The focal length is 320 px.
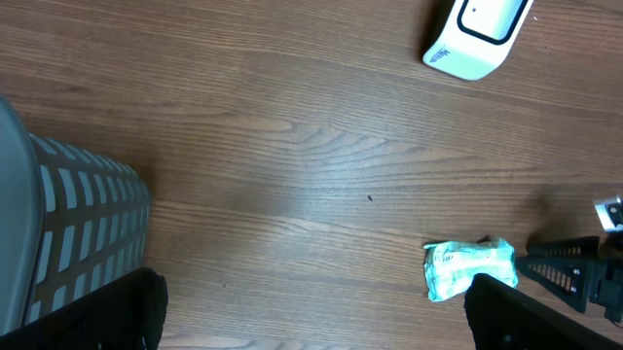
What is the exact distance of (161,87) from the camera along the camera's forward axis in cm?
39.0

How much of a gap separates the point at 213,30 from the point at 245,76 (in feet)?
0.230

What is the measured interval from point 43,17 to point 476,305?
1.699ft

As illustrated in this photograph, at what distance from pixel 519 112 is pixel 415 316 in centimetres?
32.8

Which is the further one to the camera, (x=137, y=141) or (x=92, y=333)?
(x=137, y=141)

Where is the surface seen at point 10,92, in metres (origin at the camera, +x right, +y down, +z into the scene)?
(-0.357, -0.098, 0.368)

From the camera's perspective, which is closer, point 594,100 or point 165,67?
point 165,67

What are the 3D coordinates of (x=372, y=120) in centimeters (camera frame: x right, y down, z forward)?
(7.8, -7.5, 42.6)

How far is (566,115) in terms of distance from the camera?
1.529ft

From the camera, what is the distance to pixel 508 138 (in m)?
0.453

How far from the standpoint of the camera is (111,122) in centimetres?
38.2

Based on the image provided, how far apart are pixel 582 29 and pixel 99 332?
2.151ft

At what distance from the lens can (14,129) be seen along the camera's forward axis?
0.131 m

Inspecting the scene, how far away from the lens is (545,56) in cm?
46.2

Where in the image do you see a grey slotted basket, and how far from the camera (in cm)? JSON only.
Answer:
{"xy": [73, 233], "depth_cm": 19.1}

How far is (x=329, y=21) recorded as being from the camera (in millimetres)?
419

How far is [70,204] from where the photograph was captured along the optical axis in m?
0.185

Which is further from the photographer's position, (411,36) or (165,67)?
(411,36)
